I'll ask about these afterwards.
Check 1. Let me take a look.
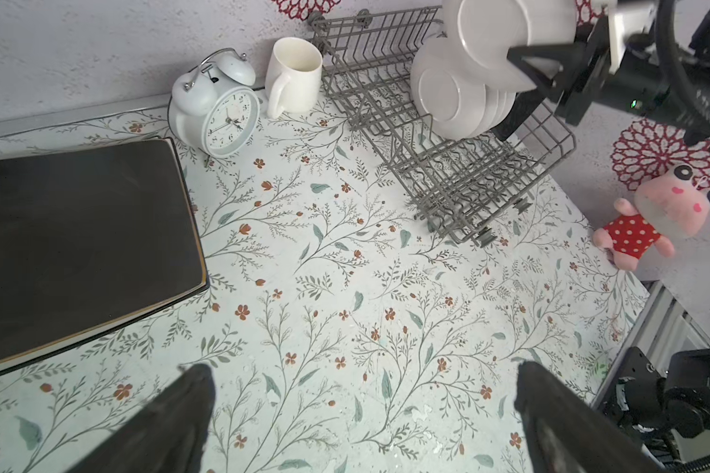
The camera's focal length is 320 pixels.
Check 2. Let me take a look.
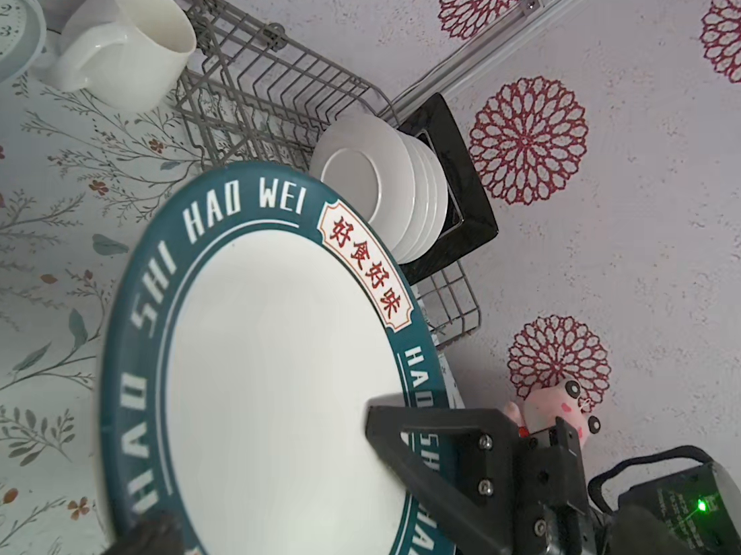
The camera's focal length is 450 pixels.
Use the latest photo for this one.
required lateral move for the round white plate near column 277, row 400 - left
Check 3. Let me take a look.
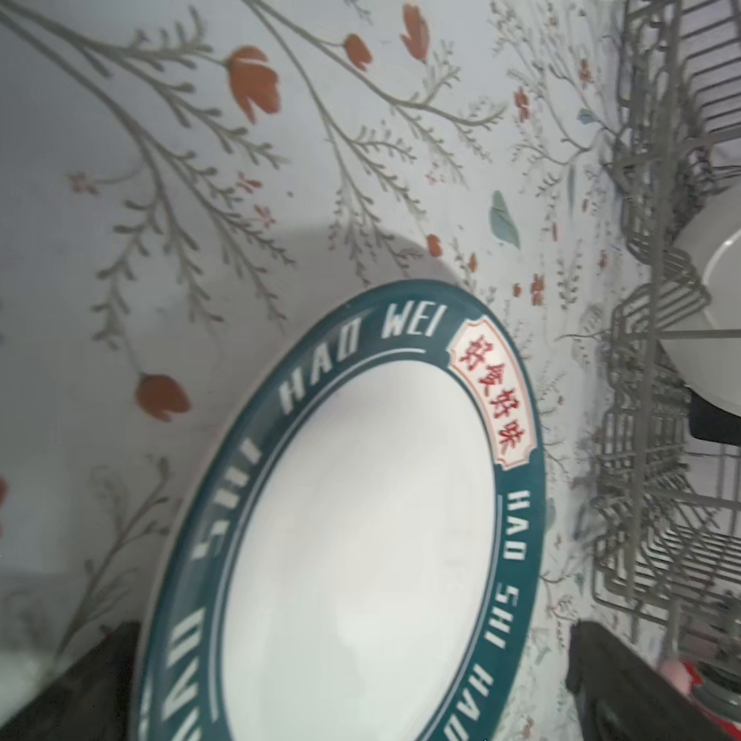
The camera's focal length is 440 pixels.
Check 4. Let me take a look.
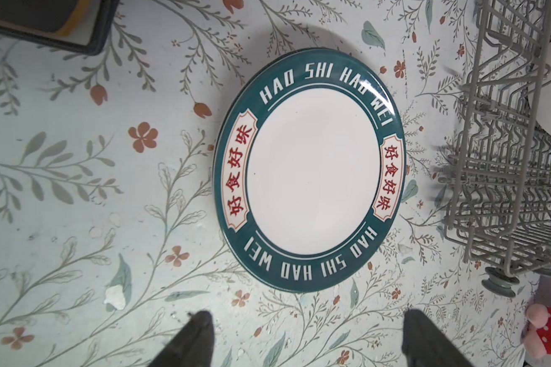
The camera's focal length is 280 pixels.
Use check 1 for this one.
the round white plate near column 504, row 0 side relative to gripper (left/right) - right
